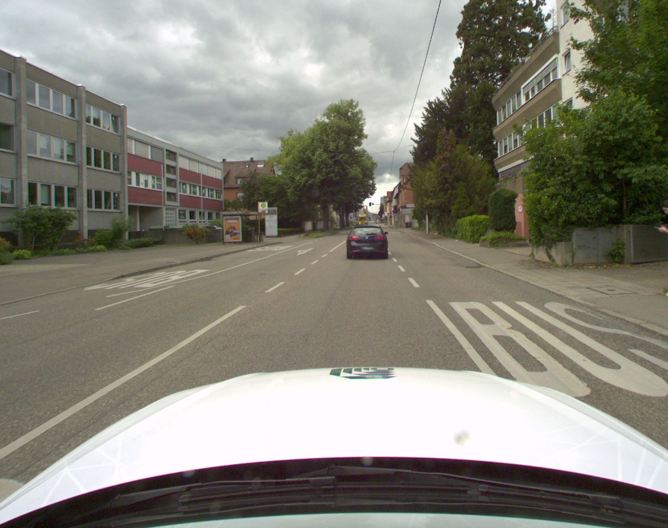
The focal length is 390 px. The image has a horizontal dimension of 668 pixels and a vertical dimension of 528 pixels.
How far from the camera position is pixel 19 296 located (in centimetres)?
1091

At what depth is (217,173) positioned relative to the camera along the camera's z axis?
56.7m

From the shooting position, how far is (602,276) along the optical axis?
9.22 metres

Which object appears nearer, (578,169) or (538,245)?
(578,169)

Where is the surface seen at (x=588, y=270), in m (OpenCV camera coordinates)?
(6.84, 0.16, 10.28)

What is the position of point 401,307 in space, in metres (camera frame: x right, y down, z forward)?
(1.20, 0.73, 6.99)

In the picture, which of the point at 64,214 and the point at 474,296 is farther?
the point at 64,214

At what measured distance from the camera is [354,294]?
8.21 meters

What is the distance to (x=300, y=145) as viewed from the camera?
4870 centimetres

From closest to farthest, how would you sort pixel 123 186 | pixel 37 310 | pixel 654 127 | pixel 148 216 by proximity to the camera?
pixel 37 310 < pixel 654 127 < pixel 123 186 < pixel 148 216

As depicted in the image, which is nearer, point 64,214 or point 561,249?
point 561,249

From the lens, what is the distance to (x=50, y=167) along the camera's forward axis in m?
27.1

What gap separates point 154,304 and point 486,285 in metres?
7.17

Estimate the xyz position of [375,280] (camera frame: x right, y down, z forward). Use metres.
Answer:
(1.08, 0.39, 10.10)

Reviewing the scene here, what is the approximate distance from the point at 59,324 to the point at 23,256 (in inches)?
752

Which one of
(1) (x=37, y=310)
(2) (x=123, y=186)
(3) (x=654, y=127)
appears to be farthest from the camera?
(2) (x=123, y=186)

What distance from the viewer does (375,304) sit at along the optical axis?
714 centimetres

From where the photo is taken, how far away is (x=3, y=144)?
24547mm

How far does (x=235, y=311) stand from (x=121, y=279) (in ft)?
29.2

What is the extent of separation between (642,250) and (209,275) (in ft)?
43.0

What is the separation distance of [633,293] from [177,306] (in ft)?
28.6

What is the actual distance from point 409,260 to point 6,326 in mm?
11807

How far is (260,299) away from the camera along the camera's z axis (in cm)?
802
